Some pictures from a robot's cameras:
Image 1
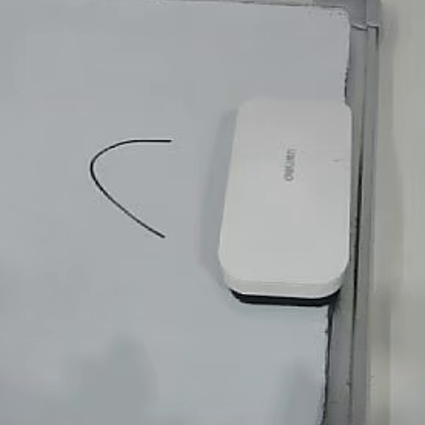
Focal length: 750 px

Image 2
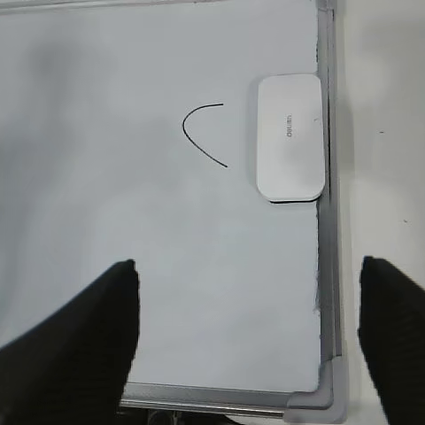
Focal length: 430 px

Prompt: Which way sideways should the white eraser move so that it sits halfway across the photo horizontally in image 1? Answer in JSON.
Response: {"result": "left"}

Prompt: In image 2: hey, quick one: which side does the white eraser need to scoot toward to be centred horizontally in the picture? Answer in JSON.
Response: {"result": "left"}

